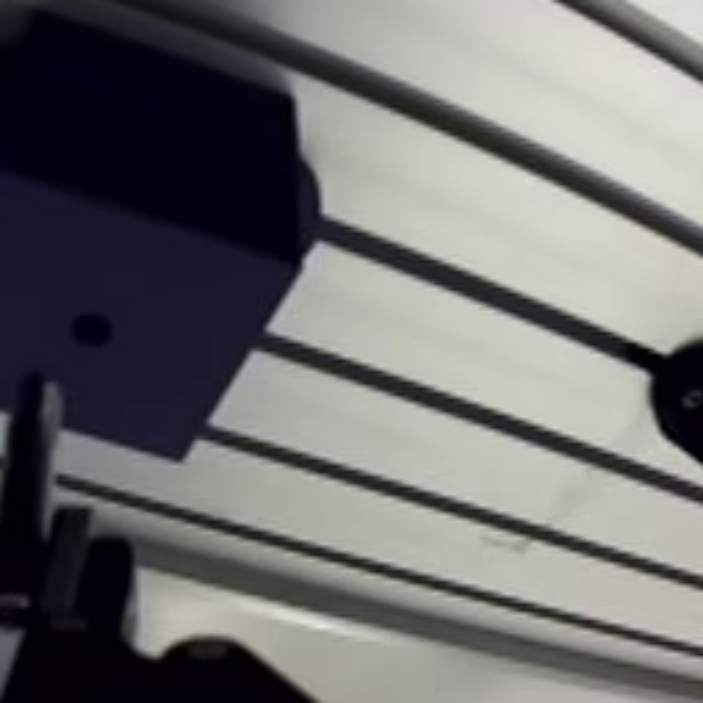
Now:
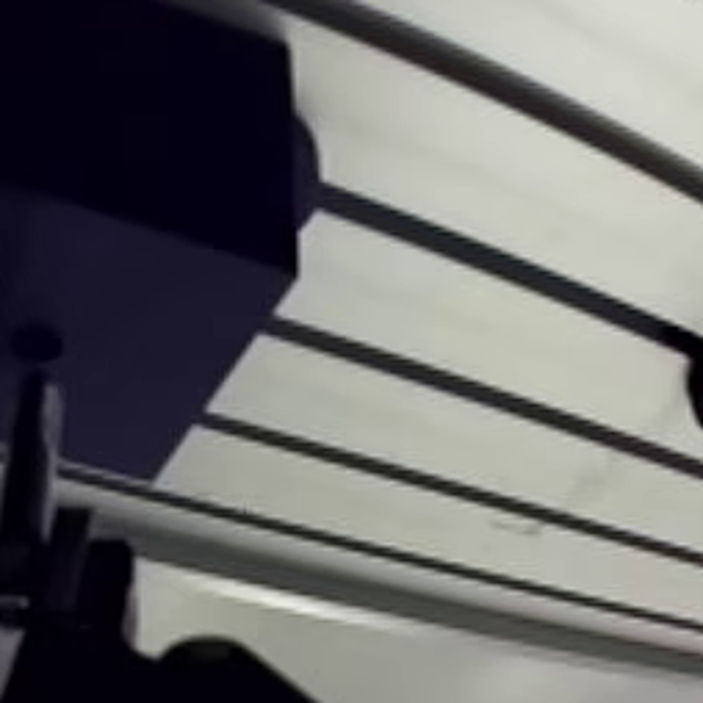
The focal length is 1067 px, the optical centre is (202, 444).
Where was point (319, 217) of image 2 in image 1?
[320, 246]
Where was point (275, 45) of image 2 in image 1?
[283, 98]
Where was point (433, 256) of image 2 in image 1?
[420, 282]
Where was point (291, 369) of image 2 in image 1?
[293, 387]
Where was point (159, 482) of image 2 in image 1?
[178, 499]
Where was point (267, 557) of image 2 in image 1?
[280, 576]
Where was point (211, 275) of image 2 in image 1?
[235, 268]
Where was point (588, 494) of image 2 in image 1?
[569, 508]
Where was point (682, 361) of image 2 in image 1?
[644, 377]
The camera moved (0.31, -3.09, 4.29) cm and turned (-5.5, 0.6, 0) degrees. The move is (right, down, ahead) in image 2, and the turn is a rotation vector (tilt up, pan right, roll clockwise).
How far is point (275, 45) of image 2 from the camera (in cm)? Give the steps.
Same point in image 1: (283, 98)
Lens distortion: too large to triangulate
Depth by eye ≈ 21.9 cm
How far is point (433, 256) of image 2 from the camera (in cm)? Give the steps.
Same point in image 1: (420, 282)
Lens distortion: small
Without the rotation = (420, 282) rotated by (5.5, -0.6, 0) degrees = (413, 176)
Disparity in y = 176 − 256 = -80 px
Pixels from centre = 176 − 444 = -268 px
Depth = (focal length × move down − pixels from centre × move ahead) ÷ disparity = (1067 × (-3.09) − (-268) × 4.29) ÷ (-80) = (-3297.03 − (-1149.72)) ÷ (-80) = -2147.31 ÷ (-80) = 26.8 cm
